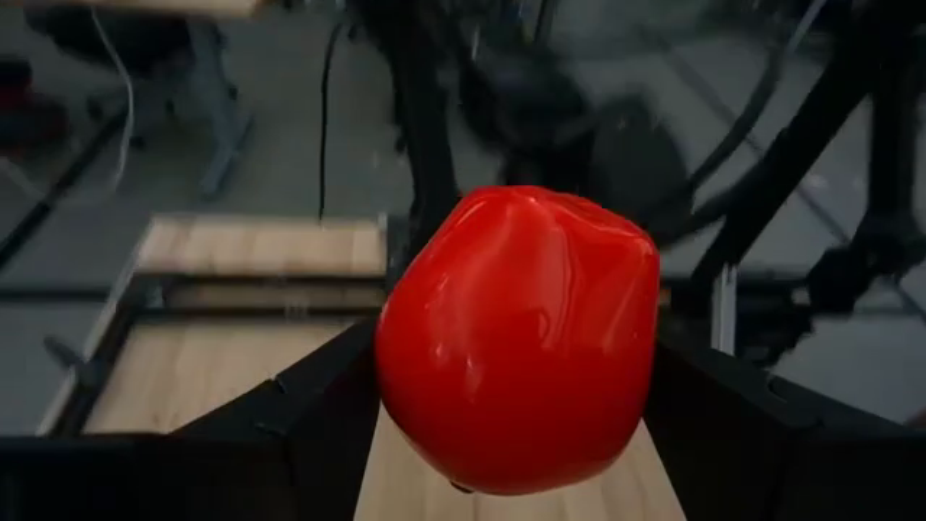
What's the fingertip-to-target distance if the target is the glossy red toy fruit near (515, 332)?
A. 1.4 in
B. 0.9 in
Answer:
A.
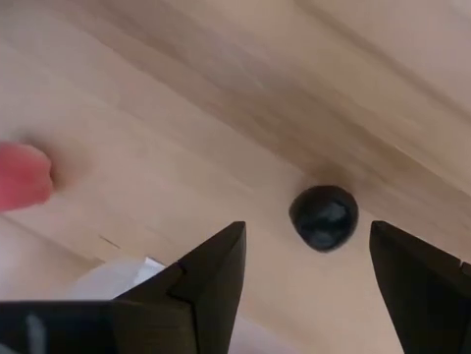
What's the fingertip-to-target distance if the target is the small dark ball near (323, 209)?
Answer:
0.5 in
